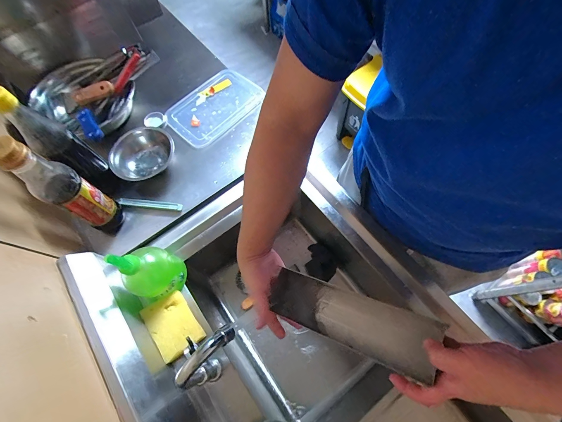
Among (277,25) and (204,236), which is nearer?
(204,236)

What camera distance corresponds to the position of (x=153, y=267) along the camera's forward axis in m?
0.452

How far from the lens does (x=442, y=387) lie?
30.6 centimetres

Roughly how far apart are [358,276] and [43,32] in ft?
3.284

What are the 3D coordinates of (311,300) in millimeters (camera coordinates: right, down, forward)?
(52, 154, 459)

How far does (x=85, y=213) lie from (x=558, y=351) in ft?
2.214

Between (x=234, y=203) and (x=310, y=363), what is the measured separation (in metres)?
0.412

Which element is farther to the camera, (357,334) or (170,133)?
(170,133)

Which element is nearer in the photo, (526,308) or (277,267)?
(277,267)

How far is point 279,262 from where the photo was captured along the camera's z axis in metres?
0.467

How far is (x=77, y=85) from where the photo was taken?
62.2 cm

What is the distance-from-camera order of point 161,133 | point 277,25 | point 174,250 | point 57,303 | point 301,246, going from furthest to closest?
1. point 277,25
2. point 301,246
3. point 161,133
4. point 174,250
5. point 57,303

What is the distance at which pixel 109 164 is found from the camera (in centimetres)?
54.7

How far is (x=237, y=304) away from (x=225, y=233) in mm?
219

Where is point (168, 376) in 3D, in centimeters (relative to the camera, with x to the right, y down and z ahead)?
(-18.6, 27.4, 44.5)

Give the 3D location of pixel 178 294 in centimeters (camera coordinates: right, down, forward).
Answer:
(-18.7, 15.2, 48.9)

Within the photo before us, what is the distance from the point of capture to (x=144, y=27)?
71.4cm

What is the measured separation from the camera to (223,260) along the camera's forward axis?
641 millimetres

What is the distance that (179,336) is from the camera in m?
0.453

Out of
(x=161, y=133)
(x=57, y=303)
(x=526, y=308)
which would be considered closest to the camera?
(x=57, y=303)

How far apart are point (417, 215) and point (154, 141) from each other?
54.5cm

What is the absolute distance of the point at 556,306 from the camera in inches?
37.13

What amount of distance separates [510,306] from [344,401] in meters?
0.924
